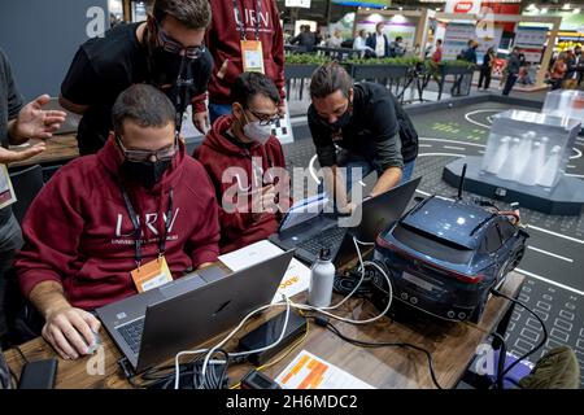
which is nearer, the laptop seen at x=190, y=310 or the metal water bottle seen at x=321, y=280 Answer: The laptop, by the look of it.
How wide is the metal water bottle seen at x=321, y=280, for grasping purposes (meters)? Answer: It's about 0.06 m across.
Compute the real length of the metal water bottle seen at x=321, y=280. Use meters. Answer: Maybe 0.15 m.
